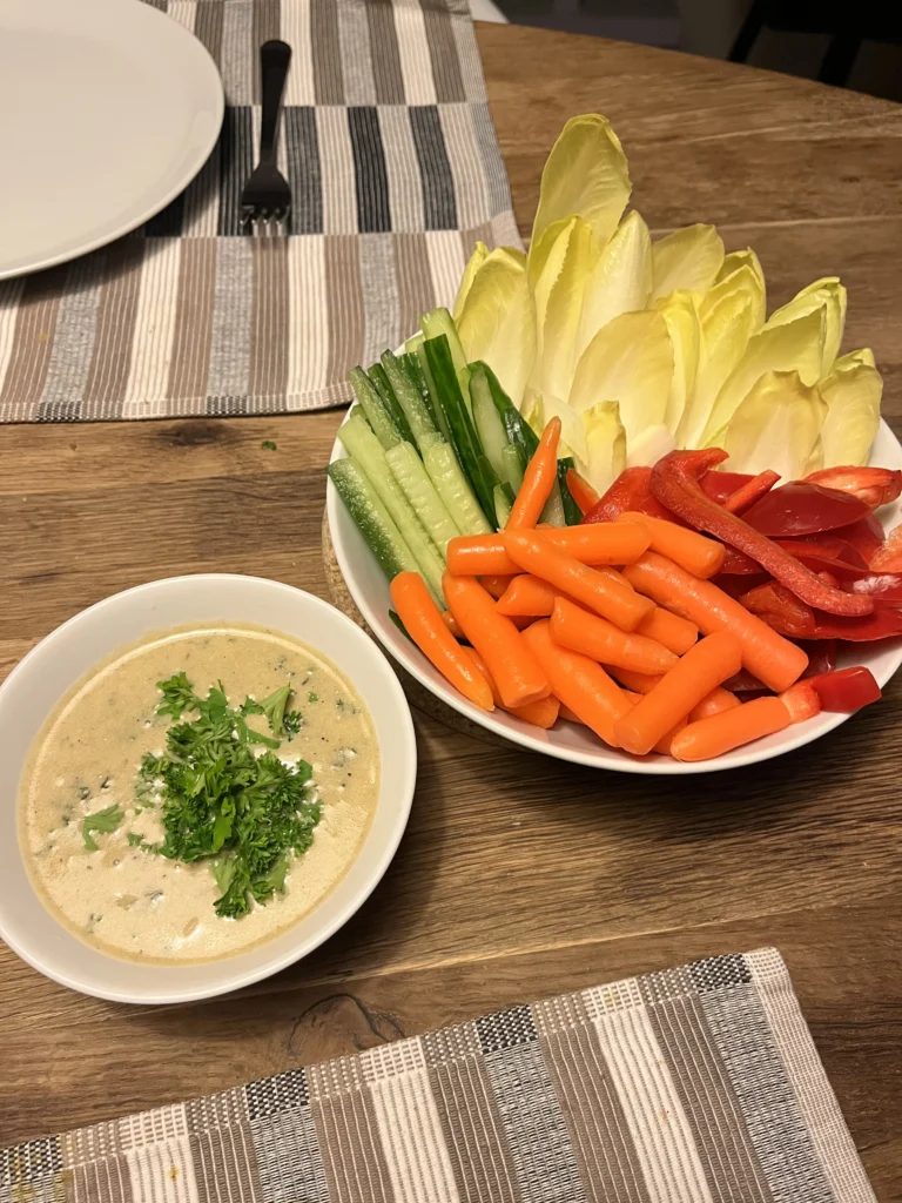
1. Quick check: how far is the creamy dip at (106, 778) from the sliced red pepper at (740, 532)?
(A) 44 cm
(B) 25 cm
(B)
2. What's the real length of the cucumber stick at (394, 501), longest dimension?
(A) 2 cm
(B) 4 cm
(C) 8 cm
(C)
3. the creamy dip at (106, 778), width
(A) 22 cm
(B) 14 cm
(B)
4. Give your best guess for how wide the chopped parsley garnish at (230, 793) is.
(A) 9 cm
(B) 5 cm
(B)
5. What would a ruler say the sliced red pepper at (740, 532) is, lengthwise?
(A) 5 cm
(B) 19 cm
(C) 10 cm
(C)
